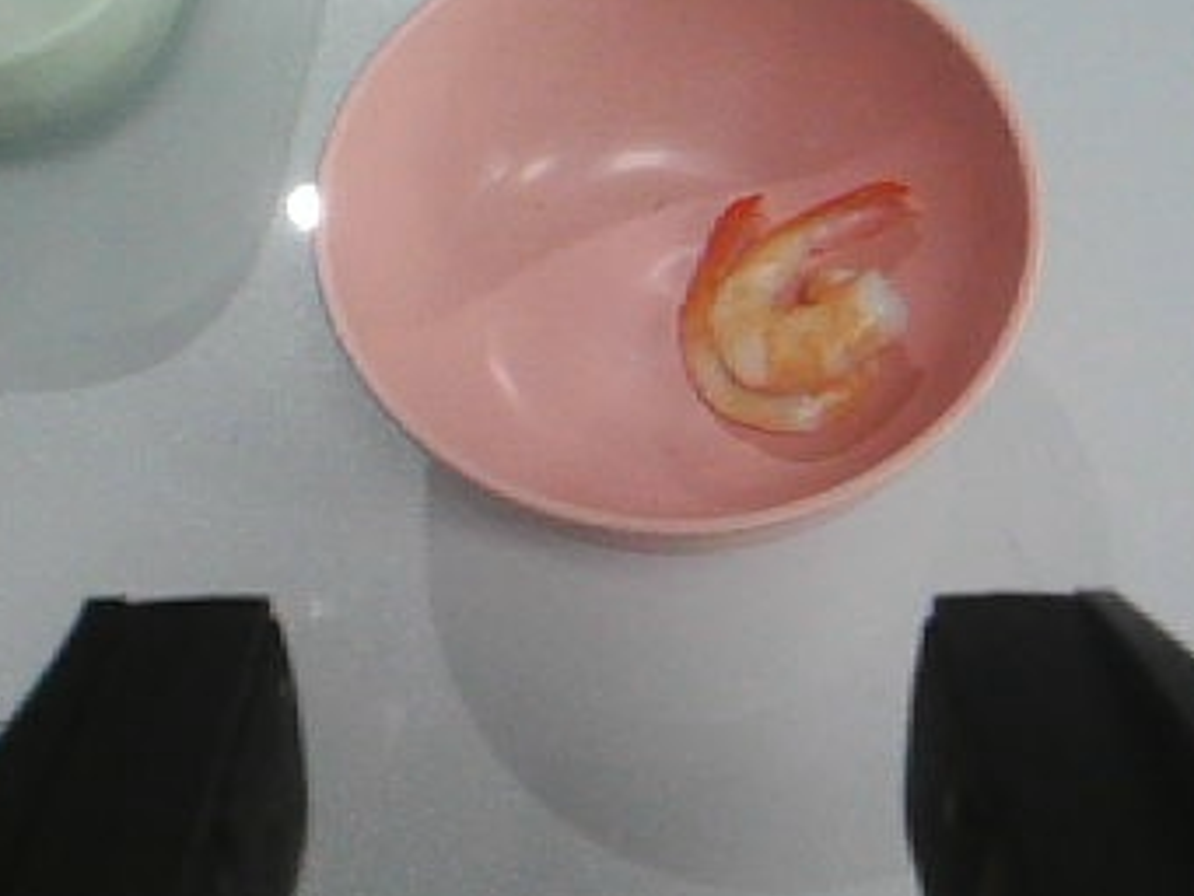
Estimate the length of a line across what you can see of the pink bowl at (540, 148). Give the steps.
Physical size ≈ 13.2 cm
Opposite edges: (320, 256), (1033, 201)
Size in pixels = √((1033 - 320)² + (256 - 201)²) = 715 px
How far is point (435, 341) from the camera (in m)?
0.34
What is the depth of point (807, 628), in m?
0.34
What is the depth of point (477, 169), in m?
0.36
